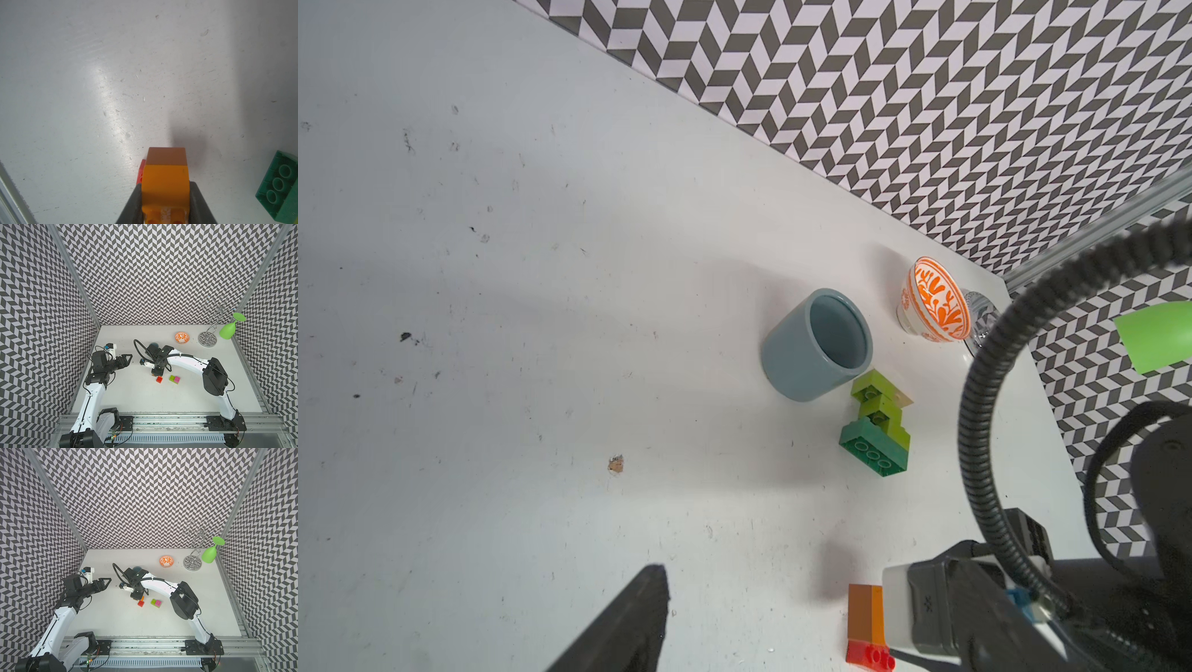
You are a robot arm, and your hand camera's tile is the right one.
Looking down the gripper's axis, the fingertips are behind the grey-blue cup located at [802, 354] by 21.8 centimeters.
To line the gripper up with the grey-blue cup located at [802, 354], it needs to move 1.0 centimeters to the right.
